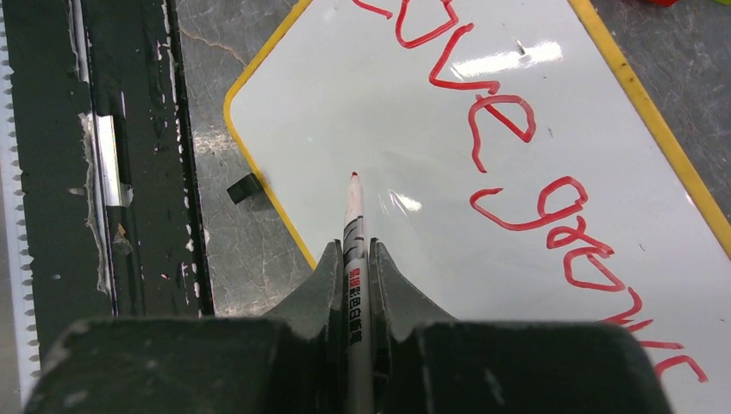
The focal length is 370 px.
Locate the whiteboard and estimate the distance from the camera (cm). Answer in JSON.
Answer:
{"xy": [345, 103], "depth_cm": 21.4}

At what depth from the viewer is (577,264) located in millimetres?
172

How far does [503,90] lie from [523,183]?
0.144 feet

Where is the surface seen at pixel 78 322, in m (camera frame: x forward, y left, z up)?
(0.267, 0.207, -0.082)

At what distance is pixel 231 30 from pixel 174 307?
22.0 cm

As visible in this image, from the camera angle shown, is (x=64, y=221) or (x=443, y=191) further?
(x=64, y=221)

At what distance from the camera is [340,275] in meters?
0.10

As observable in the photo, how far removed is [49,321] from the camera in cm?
26.4

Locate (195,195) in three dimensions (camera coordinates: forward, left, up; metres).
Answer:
(0.290, 0.132, 0.010)

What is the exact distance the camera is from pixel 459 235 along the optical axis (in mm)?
200

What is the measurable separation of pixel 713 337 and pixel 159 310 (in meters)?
0.32

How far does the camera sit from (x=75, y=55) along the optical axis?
11.00 inches

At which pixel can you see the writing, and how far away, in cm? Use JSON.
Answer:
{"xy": [504, 116], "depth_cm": 17.2}

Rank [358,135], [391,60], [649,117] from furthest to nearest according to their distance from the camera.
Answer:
[358,135]
[391,60]
[649,117]

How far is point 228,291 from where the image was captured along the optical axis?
0.926ft

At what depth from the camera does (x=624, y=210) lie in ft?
0.51

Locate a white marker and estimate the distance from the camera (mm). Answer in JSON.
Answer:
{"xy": [354, 226], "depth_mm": 153}

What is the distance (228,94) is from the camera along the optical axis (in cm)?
25.9

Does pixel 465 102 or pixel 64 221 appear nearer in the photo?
pixel 465 102

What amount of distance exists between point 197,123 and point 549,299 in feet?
0.88
